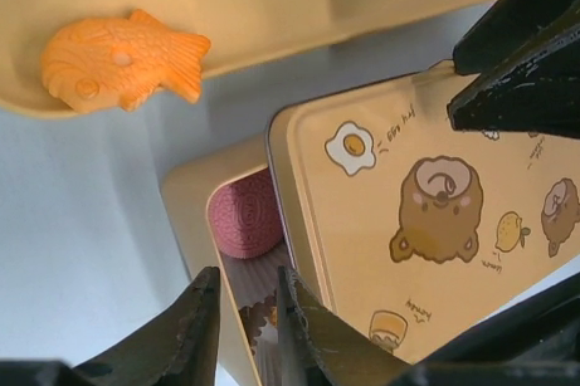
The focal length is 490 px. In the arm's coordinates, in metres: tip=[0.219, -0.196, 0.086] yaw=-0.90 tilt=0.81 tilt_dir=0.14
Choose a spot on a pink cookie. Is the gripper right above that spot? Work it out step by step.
Pink cookie: pixel (245, 216)
Going straight down, the gripper lands at: (193, 244)
Offset right in the picture ~ 0.029 m
Offset up in the picture ~ 0.005 m
Picture right, in the arm's axes = (cos(yaw), sin(yaw)) = (cos(-0.90), sin(-0.90)) = (0.622, -0.783)
Picture up, in the arm's axes = (-sin(yaw), cos(yaw)) = (0.783, 0.622)
Move = offset right * picture right + offset up * picture up = 0.029 * (0.622, -0.783) + 0.005 * (0.783, 0.622) = (0.022, -0.020) m
New position = tip + move = (0.219, -0.196) + (0.022, -0.020) = (0.241, -0.216) m
Length of the move = sqrt(0.022**2 + (-0.020)**2) = 0.030 m
Lined up (within 0.02 m)? 0.030 >= 0.02, so no
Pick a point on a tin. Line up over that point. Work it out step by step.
Tin: pixel (188, 194)
Going straight down, the gripper lands at: (193, 244)
Offset right in the picture ~ 0.000 m
Offset up in the picture ~ 0.019 m
Picture right, in the arm's axes = (cos(yaw), sin(yaw)) = (cos(-0.90), sin(-0.90)) = (0.622, -0.783)
Picture up, in the arm's axes = (-sin(yaw), cos(yaw)) = (0.783, 0.622)
Move = offset right * picture right + offset up * picture up = 0.000 * (0.622, -0.783) + 0.019 * (0.783, 0.622) = (0.015, 0.012) m
New position = tip + move = (0.219, -0.196) + (0.015, 0.012) = (0.234, -0.184) m
Length of the move = sqrt(0.015**2 + 0.012**2) = 0.019 m
Lined up before the move (within 0.02 m)? 0.019 < 0.02, so yes
